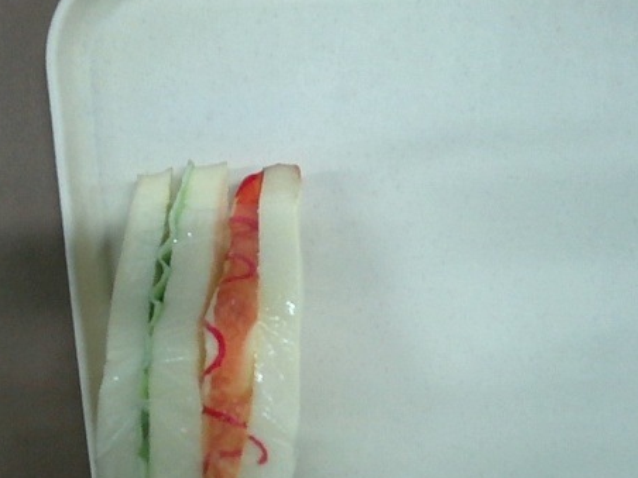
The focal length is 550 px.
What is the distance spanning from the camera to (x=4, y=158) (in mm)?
178

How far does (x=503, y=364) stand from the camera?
0.210m

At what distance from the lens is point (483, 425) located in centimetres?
21.1

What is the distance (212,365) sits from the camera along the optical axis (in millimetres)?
122

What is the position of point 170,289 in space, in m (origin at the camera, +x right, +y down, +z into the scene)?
(-0.038, 0.013, 0.135)

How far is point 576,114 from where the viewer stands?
205mm

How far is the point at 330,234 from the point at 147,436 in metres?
0.102

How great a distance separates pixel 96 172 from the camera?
0.593ft

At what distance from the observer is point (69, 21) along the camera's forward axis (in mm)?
171

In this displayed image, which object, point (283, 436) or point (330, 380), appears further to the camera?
point (330, 380)

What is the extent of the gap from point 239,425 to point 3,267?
4.66 inches

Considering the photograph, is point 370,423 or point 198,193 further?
point 370,423

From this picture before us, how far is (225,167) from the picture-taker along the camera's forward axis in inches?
6.68

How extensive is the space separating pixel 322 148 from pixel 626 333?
0.136m

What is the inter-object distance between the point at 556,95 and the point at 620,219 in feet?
0.170

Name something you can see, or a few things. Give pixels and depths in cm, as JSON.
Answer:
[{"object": "sandwich", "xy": [203, 384], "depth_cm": 11.9}]

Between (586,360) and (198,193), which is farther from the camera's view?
(586,360)

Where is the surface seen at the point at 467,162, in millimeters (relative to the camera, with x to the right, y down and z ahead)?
(52, -27, 201)
